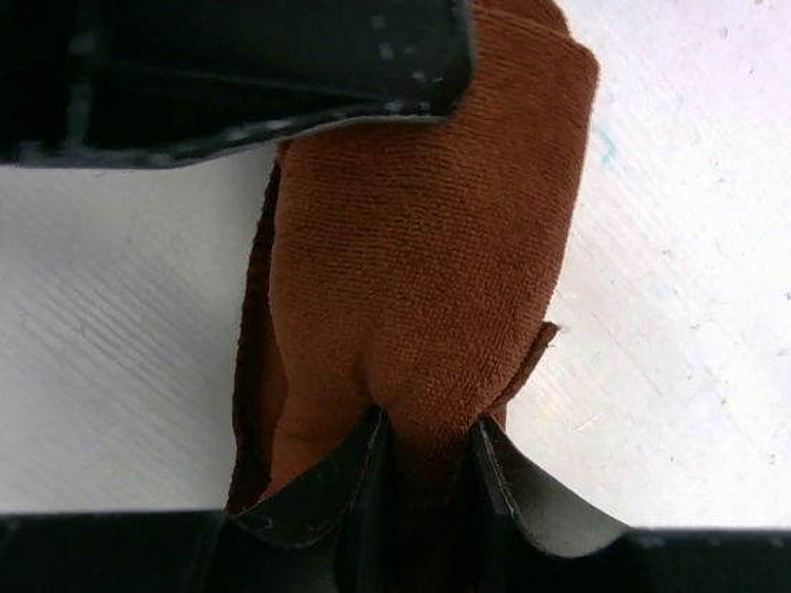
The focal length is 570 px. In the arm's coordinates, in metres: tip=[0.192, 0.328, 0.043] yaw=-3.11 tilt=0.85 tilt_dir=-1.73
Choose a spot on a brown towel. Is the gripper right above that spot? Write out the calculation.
Brown towel: pixel (406, 278)
Where the gripper would land: (430, 420)
Gap right in the picture ≈ -0.011 m
Gap up in the picture ≈ 0.034 m
Picture right, in the arm's axes = (cos(yaw), sin(yaw)) = (cos(-3.11), sin(-3.11)) = (-1.000, -0.032)
Picture up, in the arm's axes = (-sin(yaw), cos(yaw)) = (0.032, -1.000)
Move = gap right * picture right + gap up * picture up = -0.011 * (-1.000, -0.032) + 0.034 * (0.032, -1.000) = (0.012, -0.034) m
Target = tip + move = (0.192, 0.328) + (0.012, -0.034) = (0.204, 0.294) m
Distance to move = sqrt(0.012^2 + (-0.034)^2) = 0.036 m
Lined up (within 0.02 m)? 0.036 >= 0.02, so no
